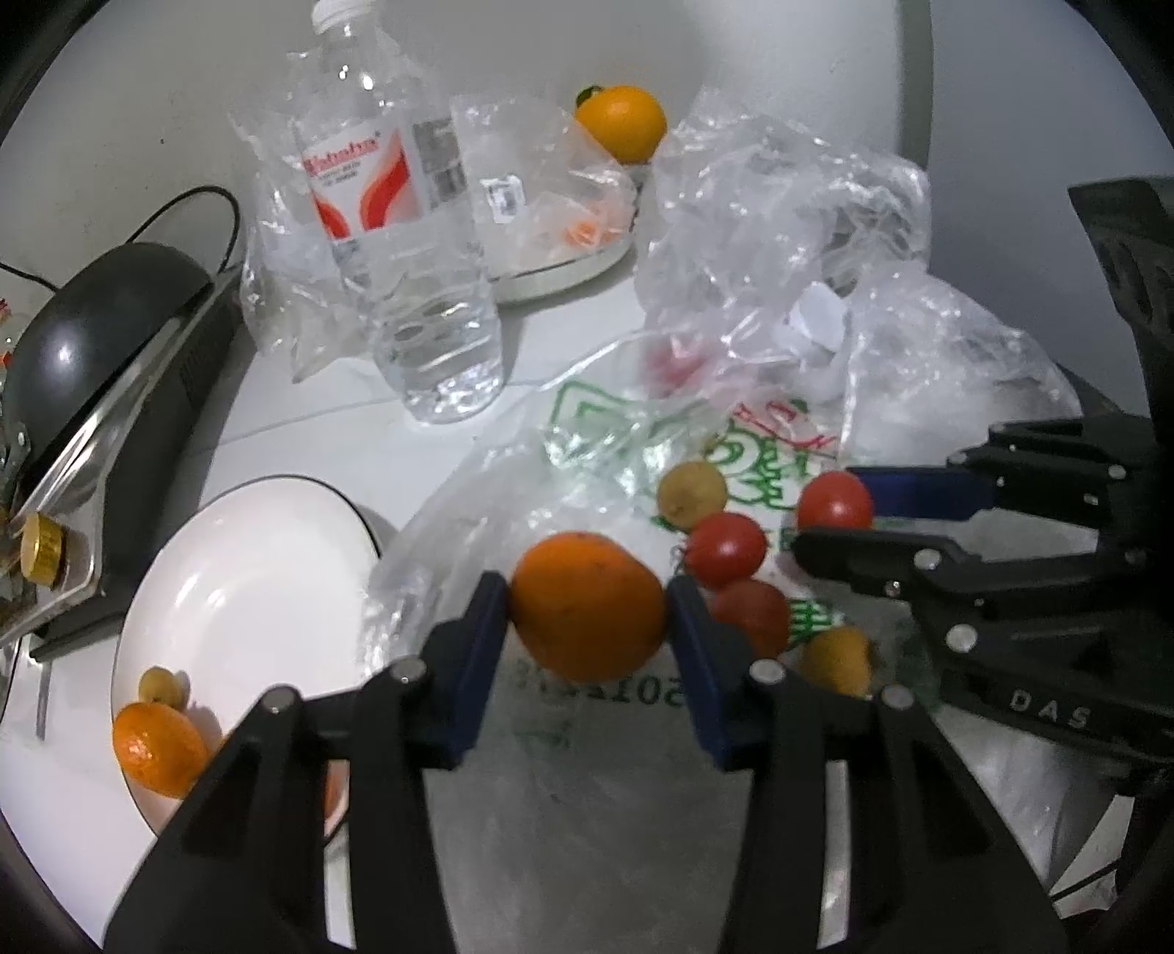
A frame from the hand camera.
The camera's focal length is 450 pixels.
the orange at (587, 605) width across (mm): 43
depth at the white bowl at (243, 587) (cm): 16.6
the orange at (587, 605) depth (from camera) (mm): 104
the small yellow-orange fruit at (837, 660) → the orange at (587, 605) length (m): 0.080
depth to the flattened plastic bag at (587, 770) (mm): 117
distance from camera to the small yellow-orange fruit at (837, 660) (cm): 11.2
